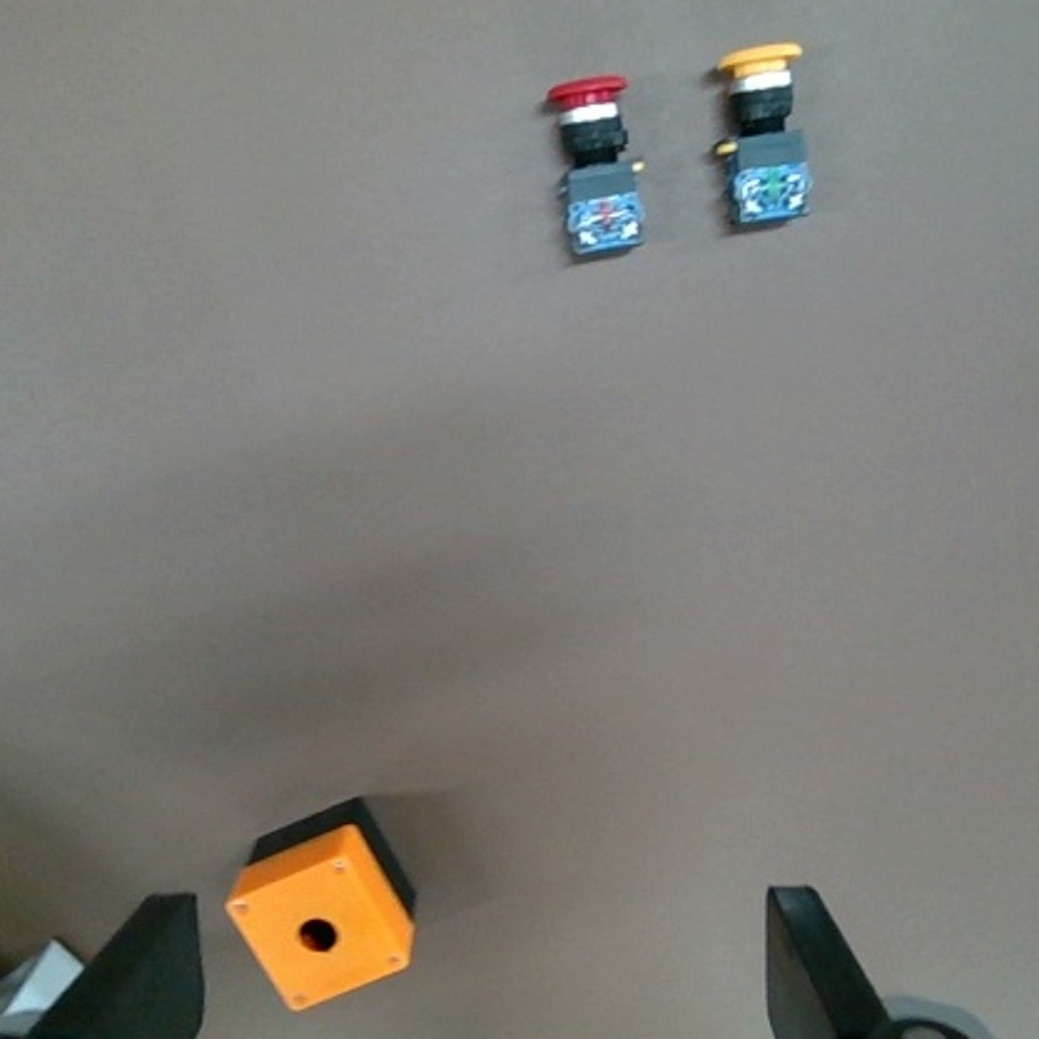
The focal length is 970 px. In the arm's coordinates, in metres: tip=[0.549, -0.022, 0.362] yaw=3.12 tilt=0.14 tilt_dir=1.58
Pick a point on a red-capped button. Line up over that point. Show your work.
Red-capped button: pixel (599, 90)
Where the gripper would land: (515, 494)
Error right in the picture ≈ 0.043 m
Error up in the picture ≈ 0.193 m
Picture right, in the arm's axes = (cos(yaw), sin(yaw)) = (cos(3.12), sin(3.12)) = (-1.000, 0.022)
Picture up, in the arm's axes = (-sin(yaw), cos(yaw)) = (-0.022, -1.000)
Move = error right × picture right + error up × picture up = 0.043 × (-1.000, 0.022) + 0.193 × (-0.022, -1.000) = (-0.047, -0.192) m
New position = tip + move = (0.549, -0.022) + (-0.047, -0.192) = (0.502, -0.214) m
Distance to move = √((-0.047)² + (-0.192)²) = 0.198 m
Lined up to begin with (within 0.02 m)? 0.198 ≥ 0.02, so no
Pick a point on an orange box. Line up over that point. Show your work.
Orange box: pixel (322, 900)
Where the gripper would land: (515, 494)
Error right in the picture ≈ -0.107 m
Error up in the picture ≈ -0.207 m
Picture right, in the arm's axes = (cos(yaw), sin(yaw)) = (cos(3.12), sin(3.12)) = (-1.000, 0.022)
Picture up, in the arm's axes = (-sin(yaw), cos(yaw)) = (-0.022, -1.000)
Move = error right × picture right + error up × picture up = -0.107 × (-1.000, 0.022) + (-0.207) × (-0.022, -1.000) = (0.112, 0.205) m
New position = tip + move = (0.549, -0.022) + (0.112, 0.205) = (0.661, 0.183) m
Distance to move = √(0.112² + 0.205²) = 0.234 m
Lined up to begin with (within 0.02 m)? 0.234 ≥ 0.02, so no
